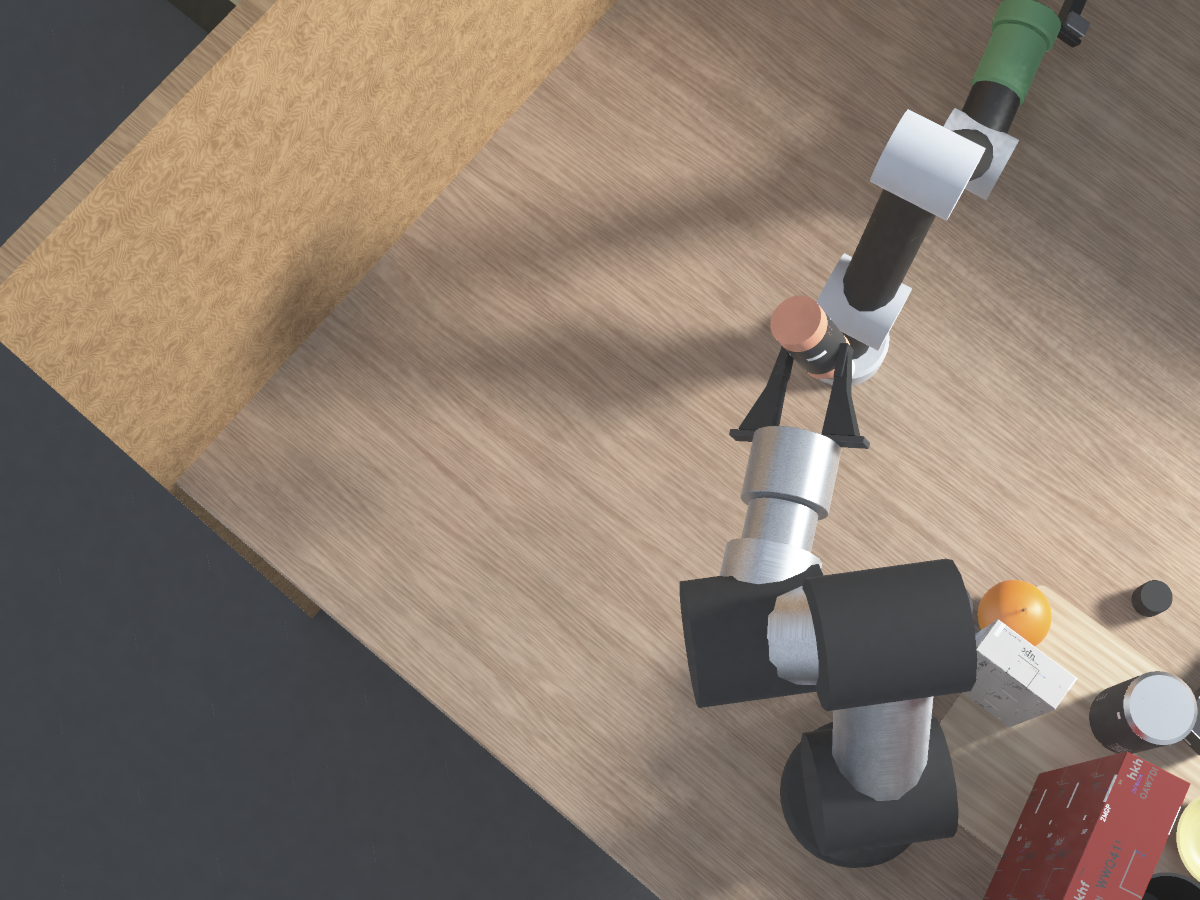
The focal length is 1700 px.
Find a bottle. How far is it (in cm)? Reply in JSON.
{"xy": [808, 336], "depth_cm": 141.0}
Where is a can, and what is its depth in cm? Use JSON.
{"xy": [1143, 713], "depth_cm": 151.8}
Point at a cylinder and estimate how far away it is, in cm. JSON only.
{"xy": [1152, 598], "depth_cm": 164.1}
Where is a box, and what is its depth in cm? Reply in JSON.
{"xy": [1015, 677], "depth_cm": 147.3}
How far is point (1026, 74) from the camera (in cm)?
170.3
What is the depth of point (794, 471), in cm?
139.3
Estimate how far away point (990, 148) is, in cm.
165.4
